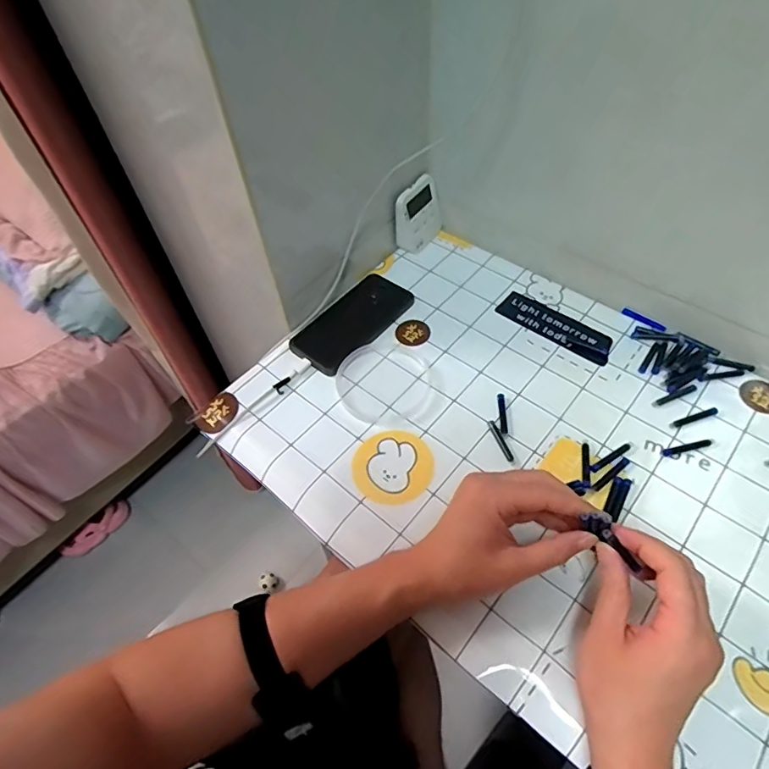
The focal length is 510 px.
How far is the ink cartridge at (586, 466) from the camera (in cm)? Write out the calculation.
Edge pixels: (585, 442), (586, 484)
Real span ~ 4.0 cm
Apparent span = sqrt((586 - 585)**2 + (484 - 442)**2) = 42 px
Distance = focal length * real span / apparent span = 510 * 4.0 / 42 = 48.6 cm
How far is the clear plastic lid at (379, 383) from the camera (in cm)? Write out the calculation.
Edge pixels: (334, 383), (433, 383)
Real span ~ 10.7 cm
Apparent span = 433 - 334 = 99 px
Distance = focal length * real span / apparent span = 510 * 10.7 / 99 = 55.1 cm
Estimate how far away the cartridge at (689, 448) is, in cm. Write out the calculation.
Edge pixels: (661, 455), (712, 443)
Real span ~ 5.1 cm
Apparent span = sqrt((712 - 661)**2 + (455 - 443)**2) = 52 px
Distance = focal length * real span / apparent span = 510 * 5.1 / 52 = 50.0 cm
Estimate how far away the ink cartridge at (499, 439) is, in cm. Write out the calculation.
Edge pixels: (490, 420), (513, 463)
Real span ~ 4.8 cm
Apparent span = sqrt((513 - 490)**2 + (463 - 420)**2) = 49 px
Distance = focal length * real span / apparent span = 510 * 4.8 / 49 = 50.0 cm
